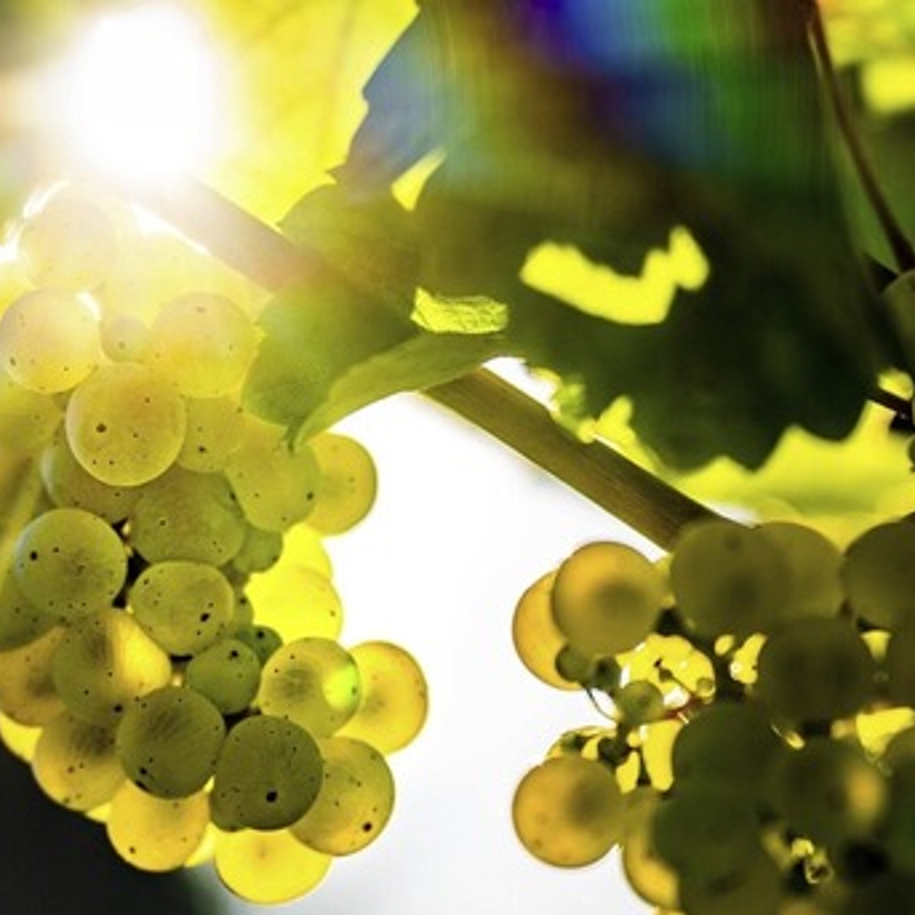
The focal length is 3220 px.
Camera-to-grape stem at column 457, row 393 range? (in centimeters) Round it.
39 cm.
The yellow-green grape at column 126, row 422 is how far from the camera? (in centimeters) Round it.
40 cm.
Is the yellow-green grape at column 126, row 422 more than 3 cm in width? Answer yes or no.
No.
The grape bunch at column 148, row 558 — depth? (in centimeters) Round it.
41 cm.
